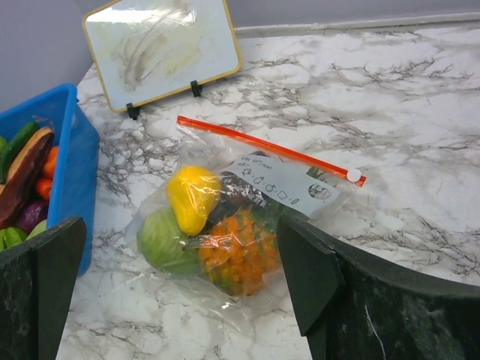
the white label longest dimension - 12.1 centimetres.
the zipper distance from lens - 46.5 centimetres.
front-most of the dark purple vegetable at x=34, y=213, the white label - The white label.
